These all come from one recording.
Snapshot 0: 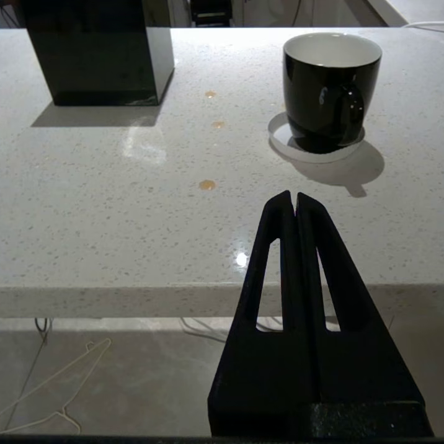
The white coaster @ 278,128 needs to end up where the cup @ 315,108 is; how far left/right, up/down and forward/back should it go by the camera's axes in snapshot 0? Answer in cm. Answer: right: 3 / up: 0 / back: 6
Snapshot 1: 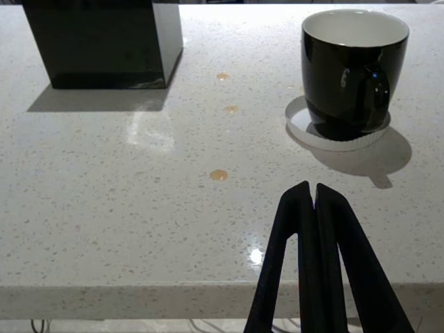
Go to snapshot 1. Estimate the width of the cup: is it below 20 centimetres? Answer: yes
